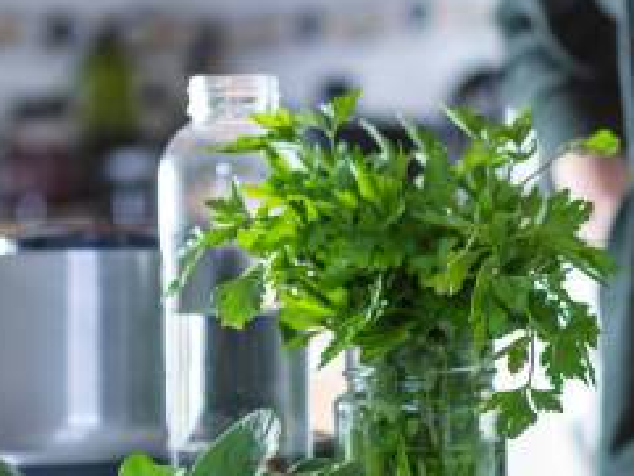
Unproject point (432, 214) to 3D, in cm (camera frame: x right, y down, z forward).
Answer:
(6, -1, 96)

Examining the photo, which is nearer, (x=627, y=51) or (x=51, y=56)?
(x=627, y=51)

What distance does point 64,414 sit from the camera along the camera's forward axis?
1294 millimetres

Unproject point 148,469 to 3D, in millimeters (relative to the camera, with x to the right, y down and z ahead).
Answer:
(-83, 115, 998)

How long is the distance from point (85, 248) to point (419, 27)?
9.45 feet

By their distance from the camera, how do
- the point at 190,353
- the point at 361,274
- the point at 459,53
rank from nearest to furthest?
the point at 361,274
the point at 190,353
the point at 459,53

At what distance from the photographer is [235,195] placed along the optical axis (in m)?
1.00

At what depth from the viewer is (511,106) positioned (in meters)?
2.02

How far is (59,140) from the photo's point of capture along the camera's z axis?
4414 mm

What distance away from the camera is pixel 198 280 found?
125 cm

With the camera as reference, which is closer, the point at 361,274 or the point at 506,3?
the point at 361,274

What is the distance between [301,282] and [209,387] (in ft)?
0.80

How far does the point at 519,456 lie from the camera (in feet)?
8.37

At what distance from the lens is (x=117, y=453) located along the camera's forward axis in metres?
1.28

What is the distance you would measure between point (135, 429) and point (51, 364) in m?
0.07

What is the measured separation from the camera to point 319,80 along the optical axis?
443 cm

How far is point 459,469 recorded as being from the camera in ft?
3.31

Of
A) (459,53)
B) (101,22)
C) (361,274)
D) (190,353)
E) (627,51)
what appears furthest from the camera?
(101,22)

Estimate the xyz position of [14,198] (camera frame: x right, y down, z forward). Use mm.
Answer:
(-630, -81, 4273)

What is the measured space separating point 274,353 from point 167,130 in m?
3.48

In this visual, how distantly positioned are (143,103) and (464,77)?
3.98ft

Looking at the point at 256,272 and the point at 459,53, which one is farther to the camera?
the point at 459,53

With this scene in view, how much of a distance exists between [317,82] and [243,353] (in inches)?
128
